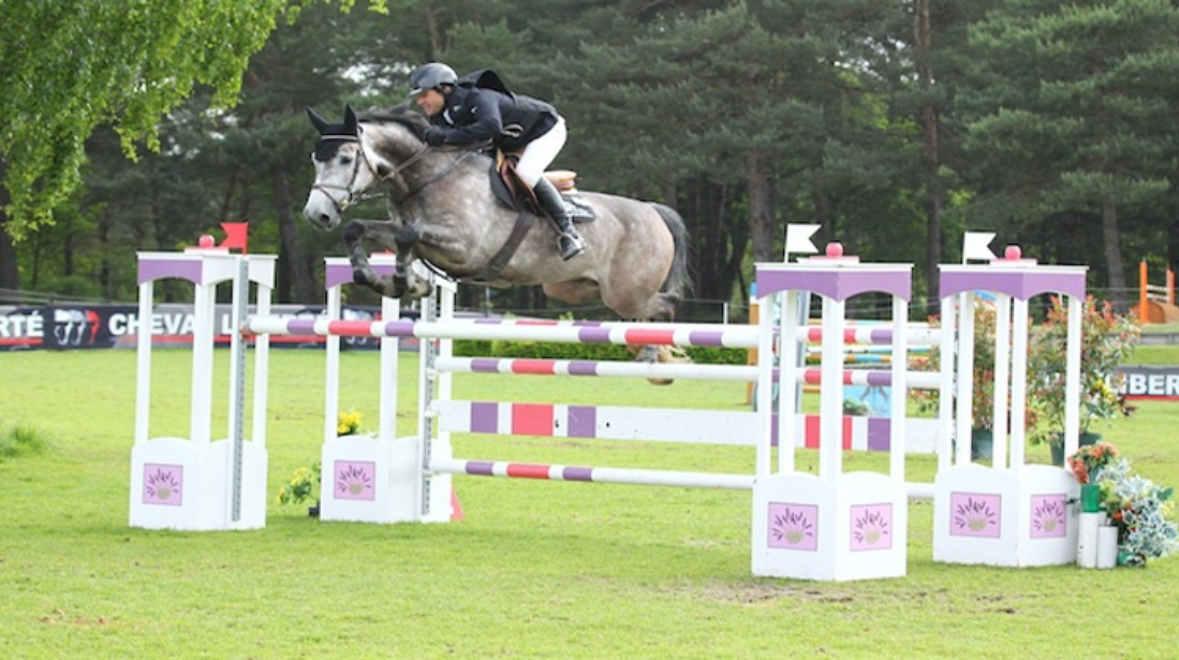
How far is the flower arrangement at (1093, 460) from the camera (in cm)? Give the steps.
Opposite edges: (1075, 478), (1111, 443)
True size: about 22.4 cm
Apparent size = sqrt((1111 - 1075)^2 + (478 - 443)^2) = 50 px
Focal length: about 3330 px
Depth = focal length * true size / apparent size = 3330 * 22.4 / 50 = 1491.8 cm
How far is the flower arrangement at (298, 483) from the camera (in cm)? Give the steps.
Opposite edges: (320, 462), (279, 504)
True size: about 32.6 cm
Apparent size = sqrt((320 - 279)^2 + (504 - 462)^2) = 59 px
Depth = focal length * true size / apparent size = 3330 * 32.6 / 59 = 1840.0 cm
